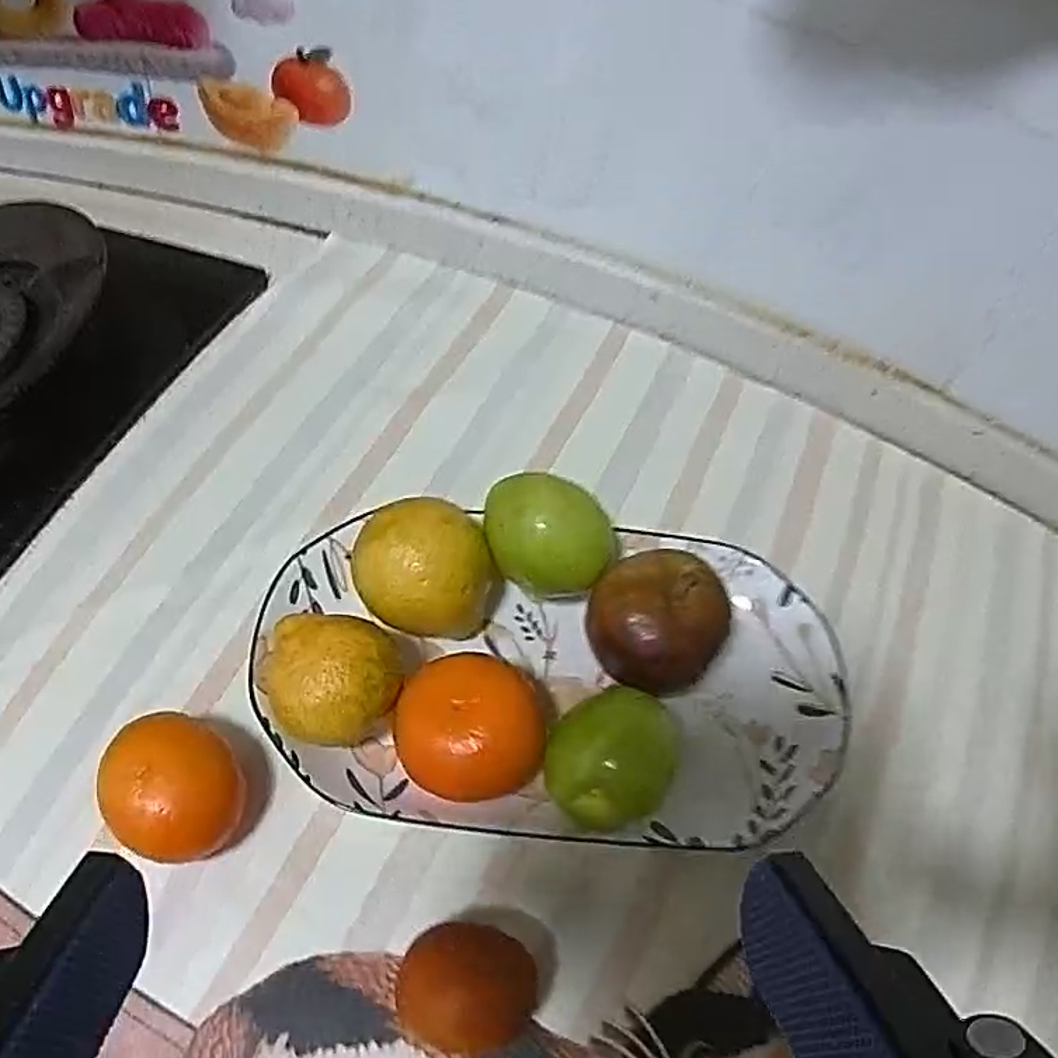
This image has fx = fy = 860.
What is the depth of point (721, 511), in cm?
46.2
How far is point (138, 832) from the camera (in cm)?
33.1
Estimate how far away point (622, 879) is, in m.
0.365
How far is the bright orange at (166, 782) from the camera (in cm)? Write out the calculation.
Physical span ≈ 6.4 cm
Opposite edges: (135, 720), (204, 857)
Span in the image = sqrt((204 - 135)^2 + (857 - 720)^2) = 153 px
Distance = focal length * physical span / span in the image = 860 * 6.4 / 153 = 36.0 cm
